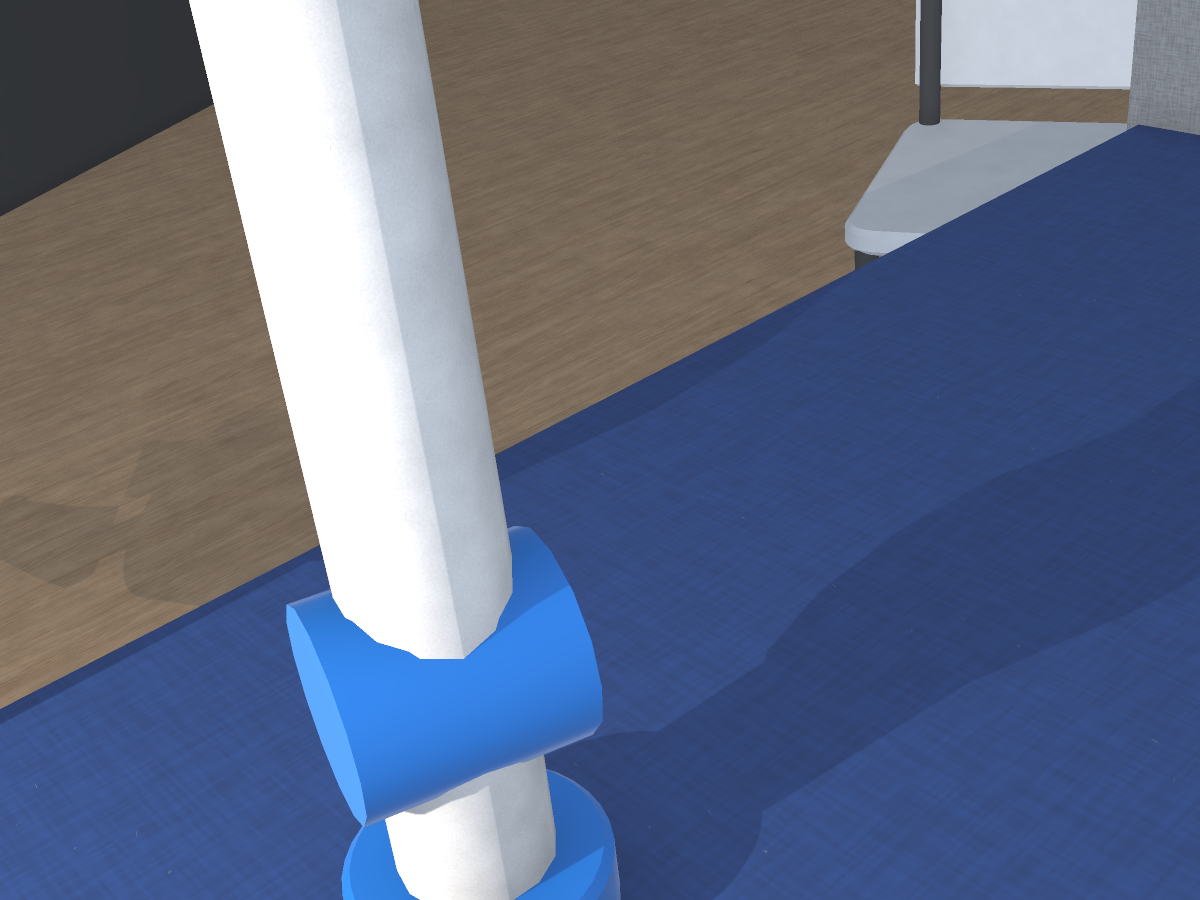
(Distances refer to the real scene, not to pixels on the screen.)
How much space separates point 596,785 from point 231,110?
37.6 cm

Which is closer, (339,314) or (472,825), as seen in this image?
(339,314)

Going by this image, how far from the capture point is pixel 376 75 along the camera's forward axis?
426 millimetres

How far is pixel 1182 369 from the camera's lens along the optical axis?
38.32 inches

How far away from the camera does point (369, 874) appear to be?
599 mm

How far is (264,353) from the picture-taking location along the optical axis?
2644 mm

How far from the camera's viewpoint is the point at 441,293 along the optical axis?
46.6 centimetres

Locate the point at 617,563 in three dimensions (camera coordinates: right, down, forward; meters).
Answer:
(0.010, 0.066, 0.840)

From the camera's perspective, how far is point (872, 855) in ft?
2.06

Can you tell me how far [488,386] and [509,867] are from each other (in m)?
1.89

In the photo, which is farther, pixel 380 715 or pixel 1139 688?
pixel 1139 688

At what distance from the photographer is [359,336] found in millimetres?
456

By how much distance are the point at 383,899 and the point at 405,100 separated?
32.6cm

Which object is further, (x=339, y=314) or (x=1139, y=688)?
(x=1139, y=688)

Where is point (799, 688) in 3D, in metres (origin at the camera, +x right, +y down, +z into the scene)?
(0.100, 0.120, 0.728)

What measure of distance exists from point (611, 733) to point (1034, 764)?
0.20m

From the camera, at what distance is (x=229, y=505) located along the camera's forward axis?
218.1 centimetres

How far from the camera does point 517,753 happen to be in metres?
0.54

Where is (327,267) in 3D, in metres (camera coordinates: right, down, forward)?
(-0.084, -0.056, 0.446)

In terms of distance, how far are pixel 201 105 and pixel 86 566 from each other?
238.1 cm

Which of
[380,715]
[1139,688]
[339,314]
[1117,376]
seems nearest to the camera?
[339,314]

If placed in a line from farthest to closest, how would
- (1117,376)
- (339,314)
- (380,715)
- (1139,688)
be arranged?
(1117,376) > (1139,688) > (380,715) > (339,314)

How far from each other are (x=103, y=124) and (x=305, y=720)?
337.6 cm
